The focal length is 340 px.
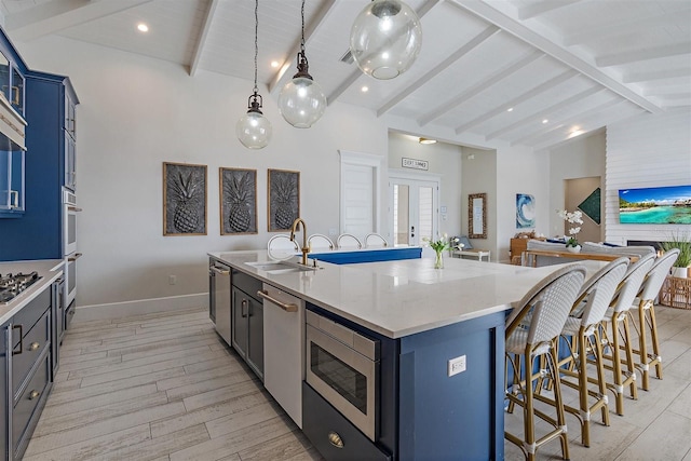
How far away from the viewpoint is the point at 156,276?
4.61m

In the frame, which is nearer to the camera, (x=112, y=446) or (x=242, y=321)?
(x=112, y=446)

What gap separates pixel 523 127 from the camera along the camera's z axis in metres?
8.03

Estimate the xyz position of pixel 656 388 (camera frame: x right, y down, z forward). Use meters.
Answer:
(2.30, 1.17, 2.51)

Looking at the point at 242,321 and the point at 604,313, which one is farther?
the point at 242,321

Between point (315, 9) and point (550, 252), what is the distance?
479cm

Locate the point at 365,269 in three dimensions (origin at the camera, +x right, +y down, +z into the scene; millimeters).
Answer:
(167, 325, 2834)

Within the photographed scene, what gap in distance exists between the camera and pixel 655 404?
2283 mm

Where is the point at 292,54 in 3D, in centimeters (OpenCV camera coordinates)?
(-73, -241, 466)

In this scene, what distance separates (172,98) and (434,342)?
4872 mm

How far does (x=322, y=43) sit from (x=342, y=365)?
4.33m

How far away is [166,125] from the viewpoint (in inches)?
182

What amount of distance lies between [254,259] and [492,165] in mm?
7424

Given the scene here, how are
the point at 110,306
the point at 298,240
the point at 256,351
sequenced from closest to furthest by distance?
the point at 256,351 → the point at 110,306 → the point at 298,240

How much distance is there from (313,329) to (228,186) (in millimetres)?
3886

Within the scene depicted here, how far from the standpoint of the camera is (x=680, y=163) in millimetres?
7195

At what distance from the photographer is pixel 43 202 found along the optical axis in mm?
3004

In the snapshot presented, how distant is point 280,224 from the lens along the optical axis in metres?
5.49

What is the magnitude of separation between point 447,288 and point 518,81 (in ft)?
18.3

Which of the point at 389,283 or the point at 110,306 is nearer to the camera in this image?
the point at 389,283

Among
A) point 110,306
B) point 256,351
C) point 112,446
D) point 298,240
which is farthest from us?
point 298,240

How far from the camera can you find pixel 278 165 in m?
5.45

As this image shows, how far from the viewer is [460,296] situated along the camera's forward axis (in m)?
1.66
